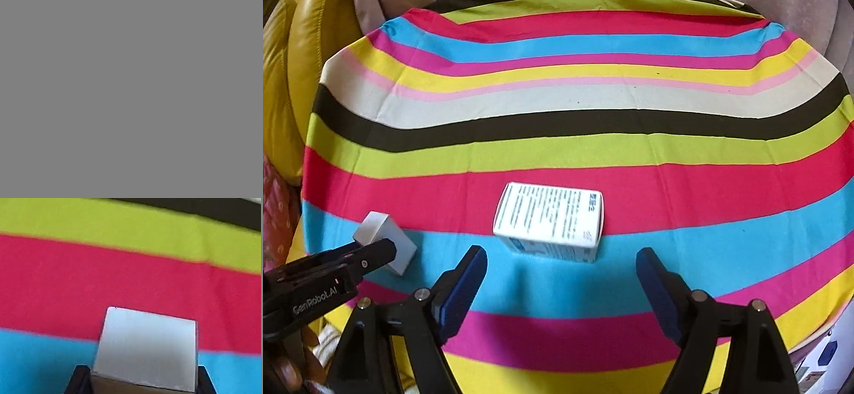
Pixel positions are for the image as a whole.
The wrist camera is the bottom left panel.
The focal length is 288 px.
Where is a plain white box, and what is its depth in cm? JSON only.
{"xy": [146, 362], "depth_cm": 10.6}
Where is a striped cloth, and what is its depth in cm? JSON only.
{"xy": [3, 264], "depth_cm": 16.4}
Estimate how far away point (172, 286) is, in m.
0.19
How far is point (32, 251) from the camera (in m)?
0.17
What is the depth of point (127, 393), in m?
0.11
